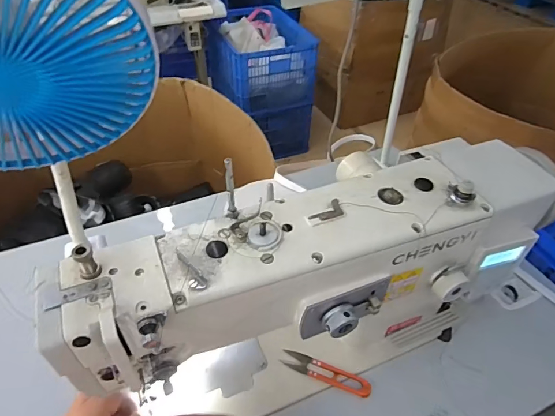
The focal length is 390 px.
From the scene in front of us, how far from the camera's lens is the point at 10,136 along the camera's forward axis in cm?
23.6

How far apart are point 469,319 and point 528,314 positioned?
0.09 m

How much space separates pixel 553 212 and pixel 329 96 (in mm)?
2082

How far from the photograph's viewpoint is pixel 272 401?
1.619 feet

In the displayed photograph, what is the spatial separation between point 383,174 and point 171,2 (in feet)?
5.23

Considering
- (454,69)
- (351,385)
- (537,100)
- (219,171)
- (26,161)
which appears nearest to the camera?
(26,161)

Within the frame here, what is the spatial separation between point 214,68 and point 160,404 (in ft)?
6.09

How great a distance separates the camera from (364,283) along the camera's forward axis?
41.5cm

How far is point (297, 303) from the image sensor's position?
1.325 feet

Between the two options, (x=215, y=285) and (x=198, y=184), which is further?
(x=198, y=184)

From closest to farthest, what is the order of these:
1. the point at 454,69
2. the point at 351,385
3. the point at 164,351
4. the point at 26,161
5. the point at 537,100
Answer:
1. the point at 26,161
2. the point at 164,351
3. the point at 351,385
4. the point at 537,100
5. the point at 454,69

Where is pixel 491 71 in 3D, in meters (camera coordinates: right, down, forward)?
(1.074, -0.687, 1.998)

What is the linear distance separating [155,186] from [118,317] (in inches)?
45.24

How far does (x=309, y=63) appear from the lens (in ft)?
5.99

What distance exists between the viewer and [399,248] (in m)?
0.40

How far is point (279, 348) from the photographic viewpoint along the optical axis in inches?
21.06

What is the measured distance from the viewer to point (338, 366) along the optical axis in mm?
521

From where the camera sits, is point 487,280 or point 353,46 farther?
point 353,46

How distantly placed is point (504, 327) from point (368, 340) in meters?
0.21

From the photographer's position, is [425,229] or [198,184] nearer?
[425,229]

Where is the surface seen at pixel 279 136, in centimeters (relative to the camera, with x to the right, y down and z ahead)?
(1.1, -37.0, 202.4)

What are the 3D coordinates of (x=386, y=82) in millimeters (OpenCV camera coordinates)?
(635, -735, 2304)

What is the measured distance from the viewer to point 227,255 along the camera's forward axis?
0.36 metres
